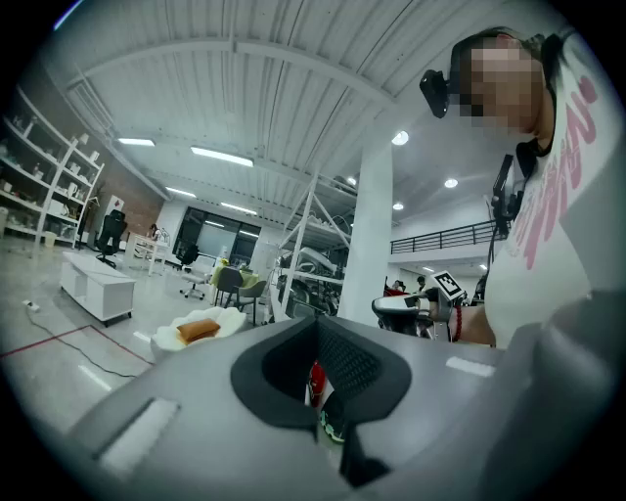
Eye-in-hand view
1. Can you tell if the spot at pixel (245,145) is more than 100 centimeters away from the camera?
Yes.
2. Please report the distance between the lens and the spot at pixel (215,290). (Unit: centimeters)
244.6 centimeters.
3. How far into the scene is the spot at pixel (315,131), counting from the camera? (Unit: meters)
1.761 meters.
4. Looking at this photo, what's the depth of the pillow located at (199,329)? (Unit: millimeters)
969 millimeters.
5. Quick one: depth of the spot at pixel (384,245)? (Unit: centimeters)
111.6 centimeters.
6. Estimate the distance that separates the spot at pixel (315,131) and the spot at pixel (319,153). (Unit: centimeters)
41.2 centimeters.
